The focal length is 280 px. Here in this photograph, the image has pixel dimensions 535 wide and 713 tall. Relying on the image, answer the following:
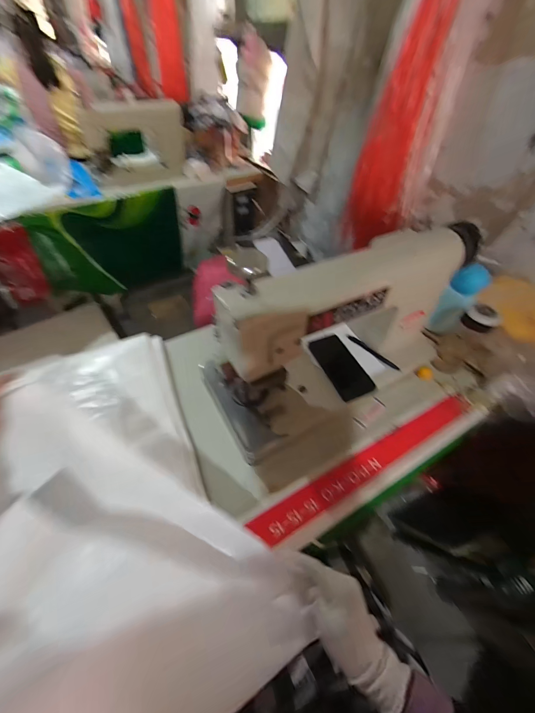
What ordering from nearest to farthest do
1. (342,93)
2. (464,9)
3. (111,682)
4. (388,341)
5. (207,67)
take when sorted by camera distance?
(111,682)
(388,341)
(464,9)
(342,93)
(207,67)

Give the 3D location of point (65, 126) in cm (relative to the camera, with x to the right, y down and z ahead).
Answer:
(-134.7, -152.8, 188.8)

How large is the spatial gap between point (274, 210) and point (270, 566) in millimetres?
1799

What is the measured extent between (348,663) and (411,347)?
553mm

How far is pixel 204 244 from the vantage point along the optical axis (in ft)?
5.934

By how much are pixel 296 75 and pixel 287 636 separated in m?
1.794

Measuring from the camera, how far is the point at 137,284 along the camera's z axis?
1844 mm

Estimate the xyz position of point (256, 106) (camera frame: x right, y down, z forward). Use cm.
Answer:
(-6.6, -148.0, 168.1)

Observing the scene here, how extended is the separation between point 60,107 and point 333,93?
71.70 inches

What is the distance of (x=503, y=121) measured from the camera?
797 mm

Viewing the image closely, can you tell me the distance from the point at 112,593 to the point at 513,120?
4.280 ft

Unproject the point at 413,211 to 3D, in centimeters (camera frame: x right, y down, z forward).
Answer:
(53.4, -53.2, 104.0)

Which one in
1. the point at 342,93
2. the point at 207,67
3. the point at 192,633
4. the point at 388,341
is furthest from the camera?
the point at 207,67

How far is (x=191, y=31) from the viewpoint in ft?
6.282

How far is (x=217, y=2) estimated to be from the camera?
1.701 m

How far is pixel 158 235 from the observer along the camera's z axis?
167.4cm

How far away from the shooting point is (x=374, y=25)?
973mm

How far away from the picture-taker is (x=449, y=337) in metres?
0.651

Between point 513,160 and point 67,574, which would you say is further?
point 513,160

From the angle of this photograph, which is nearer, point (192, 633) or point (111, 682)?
point (111, 682)

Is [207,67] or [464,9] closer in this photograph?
[464,9]

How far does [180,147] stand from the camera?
1477 mm

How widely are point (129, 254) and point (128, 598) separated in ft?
5.883
